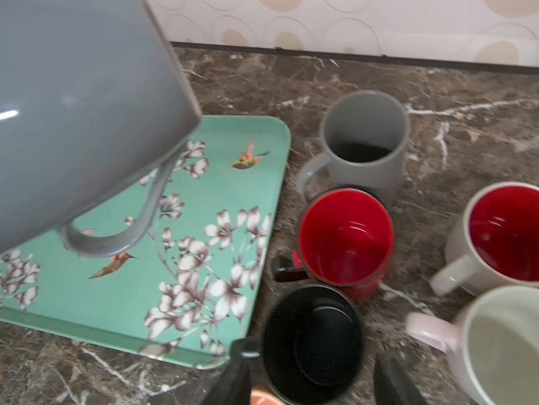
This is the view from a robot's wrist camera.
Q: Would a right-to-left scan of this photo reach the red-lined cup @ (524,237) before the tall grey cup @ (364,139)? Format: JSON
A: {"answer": "yes"}
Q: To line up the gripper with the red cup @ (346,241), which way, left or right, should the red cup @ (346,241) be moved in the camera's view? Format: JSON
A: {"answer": "left"}
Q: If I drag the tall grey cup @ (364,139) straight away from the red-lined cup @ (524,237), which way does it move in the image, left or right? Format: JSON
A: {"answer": "left"}
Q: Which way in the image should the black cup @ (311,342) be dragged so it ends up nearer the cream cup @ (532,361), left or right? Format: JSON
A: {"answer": "right"}
